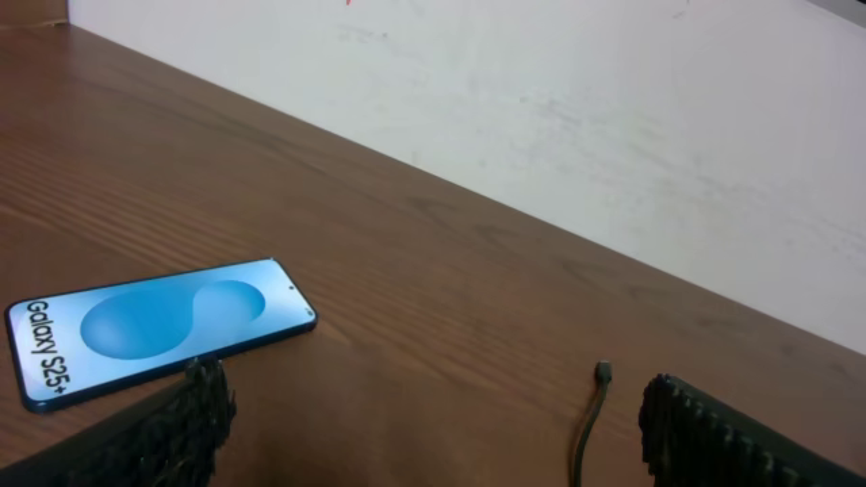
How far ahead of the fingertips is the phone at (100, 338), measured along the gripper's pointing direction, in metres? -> 0.124 metres.
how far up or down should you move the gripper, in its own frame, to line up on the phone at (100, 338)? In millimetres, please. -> Move the gripper 83 millimetres down.
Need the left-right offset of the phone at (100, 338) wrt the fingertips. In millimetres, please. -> Something like 187 millimetres left.
